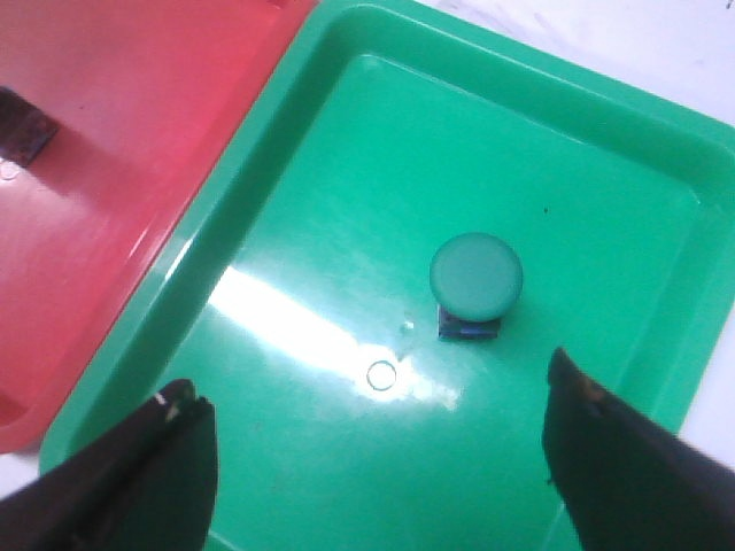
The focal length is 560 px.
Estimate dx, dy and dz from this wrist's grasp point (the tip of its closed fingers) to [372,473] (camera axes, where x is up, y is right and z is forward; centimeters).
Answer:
(-7.5, 0.1, 17.0)

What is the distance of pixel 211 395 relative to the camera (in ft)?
0.993

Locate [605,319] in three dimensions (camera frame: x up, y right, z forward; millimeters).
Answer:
(-30, 126, 296)

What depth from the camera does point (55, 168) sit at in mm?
345

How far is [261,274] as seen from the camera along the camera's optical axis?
317 millimetres

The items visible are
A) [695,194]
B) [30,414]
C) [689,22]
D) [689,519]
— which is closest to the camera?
[689,519]

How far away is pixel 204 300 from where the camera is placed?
0.314 metres

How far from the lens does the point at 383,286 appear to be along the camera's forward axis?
311 millimetres

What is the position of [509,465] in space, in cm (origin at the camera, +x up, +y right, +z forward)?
(-10.1, 7.2, 28.3)

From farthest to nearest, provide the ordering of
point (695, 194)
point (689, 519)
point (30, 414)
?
point (695, 194) → point (30, 414) → point (689, 519)

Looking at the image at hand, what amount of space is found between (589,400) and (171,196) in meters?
0.260

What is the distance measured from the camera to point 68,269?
0.327 meters

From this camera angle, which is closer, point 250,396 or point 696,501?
point 696,501

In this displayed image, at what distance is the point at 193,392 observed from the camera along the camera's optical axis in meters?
0.105

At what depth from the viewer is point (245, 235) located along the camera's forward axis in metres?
0.323

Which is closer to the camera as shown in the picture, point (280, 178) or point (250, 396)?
point (250, 396)

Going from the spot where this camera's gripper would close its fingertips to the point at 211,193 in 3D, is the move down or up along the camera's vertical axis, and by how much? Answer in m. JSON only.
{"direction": "up", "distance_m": 0.069}

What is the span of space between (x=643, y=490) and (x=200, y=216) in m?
0.263

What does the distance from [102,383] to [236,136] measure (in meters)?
0.146

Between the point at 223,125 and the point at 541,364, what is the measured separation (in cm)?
21.4

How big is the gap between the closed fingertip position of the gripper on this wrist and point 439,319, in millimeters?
175

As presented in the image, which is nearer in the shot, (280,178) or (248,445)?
(248,445)

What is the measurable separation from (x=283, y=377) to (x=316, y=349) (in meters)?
0.023

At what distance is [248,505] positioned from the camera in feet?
0.941

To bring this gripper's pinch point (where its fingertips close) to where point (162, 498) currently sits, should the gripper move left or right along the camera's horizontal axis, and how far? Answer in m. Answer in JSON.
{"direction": "left", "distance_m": 0.036}

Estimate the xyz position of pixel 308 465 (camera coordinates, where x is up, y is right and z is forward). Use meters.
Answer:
(-0.104, -0.028, 0.290)

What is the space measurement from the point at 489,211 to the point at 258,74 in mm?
151
